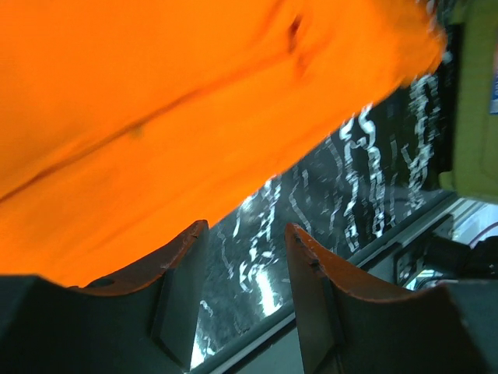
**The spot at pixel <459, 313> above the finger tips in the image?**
no

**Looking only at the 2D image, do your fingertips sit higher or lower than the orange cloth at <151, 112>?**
lower

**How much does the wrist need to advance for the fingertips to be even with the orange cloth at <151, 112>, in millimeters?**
111 mm

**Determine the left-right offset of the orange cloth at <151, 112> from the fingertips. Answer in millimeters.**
left: 74 mm

